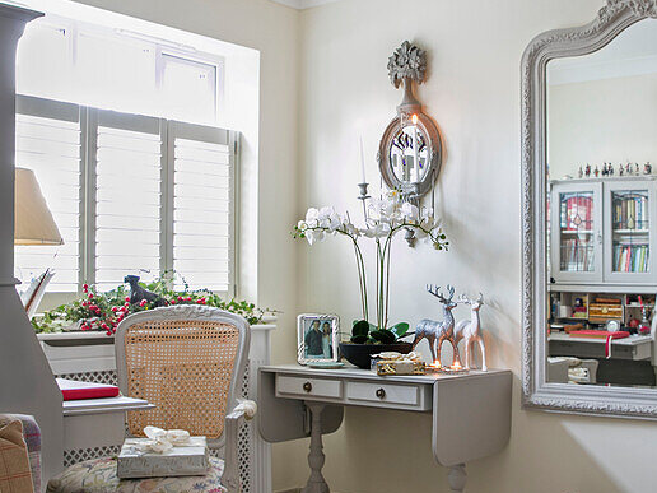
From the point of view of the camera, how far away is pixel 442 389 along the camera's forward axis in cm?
360

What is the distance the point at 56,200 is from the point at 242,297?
1.03 metres

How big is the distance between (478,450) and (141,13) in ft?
7.58

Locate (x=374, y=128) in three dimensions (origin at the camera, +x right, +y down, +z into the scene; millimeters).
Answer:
(225, -562, 4545)

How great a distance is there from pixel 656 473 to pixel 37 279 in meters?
2.41

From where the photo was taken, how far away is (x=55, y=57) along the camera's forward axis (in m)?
4.14

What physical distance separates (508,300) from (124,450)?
176 cm

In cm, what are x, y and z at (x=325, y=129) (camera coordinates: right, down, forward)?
(-1, -58, 476)

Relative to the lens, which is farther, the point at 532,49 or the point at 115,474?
the point at 532,49

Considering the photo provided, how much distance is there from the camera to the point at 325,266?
4.70 m

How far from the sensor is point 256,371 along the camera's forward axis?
4.28m

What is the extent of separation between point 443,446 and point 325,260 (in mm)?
1372

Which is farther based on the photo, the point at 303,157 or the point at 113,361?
the point at 303,157

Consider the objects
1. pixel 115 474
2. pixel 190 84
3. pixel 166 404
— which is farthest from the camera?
pixel 190 84

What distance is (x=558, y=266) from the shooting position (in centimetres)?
384

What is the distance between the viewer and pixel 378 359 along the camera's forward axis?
3.87 metres

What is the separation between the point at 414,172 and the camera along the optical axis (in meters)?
4.35

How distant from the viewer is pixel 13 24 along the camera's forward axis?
8.79 feet

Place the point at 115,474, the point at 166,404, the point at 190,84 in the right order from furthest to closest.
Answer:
the point at 190,84, the point at 166,404, the point at 115,474

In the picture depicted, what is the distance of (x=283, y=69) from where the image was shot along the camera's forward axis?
190 inches

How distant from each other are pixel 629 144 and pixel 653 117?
137 mm

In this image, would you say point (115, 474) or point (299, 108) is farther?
point (299, 108)

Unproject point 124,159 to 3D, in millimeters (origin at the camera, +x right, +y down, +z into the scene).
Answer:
(-885, -376, 4292)
